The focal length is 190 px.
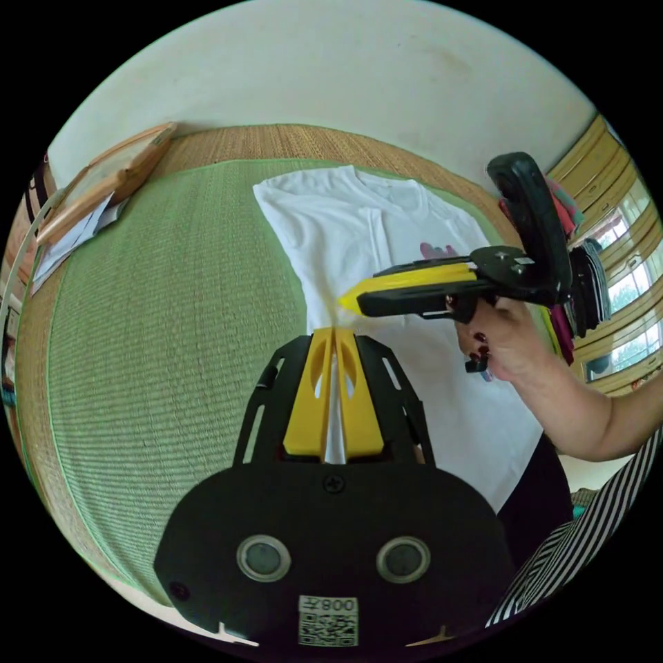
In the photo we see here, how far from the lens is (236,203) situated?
235 mm

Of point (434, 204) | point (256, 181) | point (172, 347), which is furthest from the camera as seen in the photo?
point (434, 204)

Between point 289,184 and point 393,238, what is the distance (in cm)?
20.5

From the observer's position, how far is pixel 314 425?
69 millimetres

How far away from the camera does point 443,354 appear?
24.7 centimetres

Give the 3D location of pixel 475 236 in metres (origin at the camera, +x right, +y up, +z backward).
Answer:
(0.408, 0.289, -0.426)

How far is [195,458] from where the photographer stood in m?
0.142

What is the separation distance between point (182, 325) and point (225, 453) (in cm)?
14.0

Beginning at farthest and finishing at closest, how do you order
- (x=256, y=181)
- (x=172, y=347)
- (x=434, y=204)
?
(x=434, y=204), (x=256, y=181), (x=172, y=347)

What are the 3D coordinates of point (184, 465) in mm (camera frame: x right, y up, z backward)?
(-149, -128, -136)

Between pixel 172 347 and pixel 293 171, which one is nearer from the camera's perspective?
pixel 172 347

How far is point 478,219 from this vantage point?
0.499 m

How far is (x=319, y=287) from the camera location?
22.4cm

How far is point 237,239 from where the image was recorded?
219 mm

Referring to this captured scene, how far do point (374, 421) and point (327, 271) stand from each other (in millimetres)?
203

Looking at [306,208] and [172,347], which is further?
[306,208]

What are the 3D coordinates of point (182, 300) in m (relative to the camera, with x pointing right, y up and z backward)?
(-0.171, 0.042, -0.180)

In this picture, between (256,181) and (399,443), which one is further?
(256,181)

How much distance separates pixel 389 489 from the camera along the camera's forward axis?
0.044m

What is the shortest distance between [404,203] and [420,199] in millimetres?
87

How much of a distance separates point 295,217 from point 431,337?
260 millimetres

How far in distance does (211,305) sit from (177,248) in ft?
0.356

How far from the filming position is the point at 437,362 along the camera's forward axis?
0.795ft
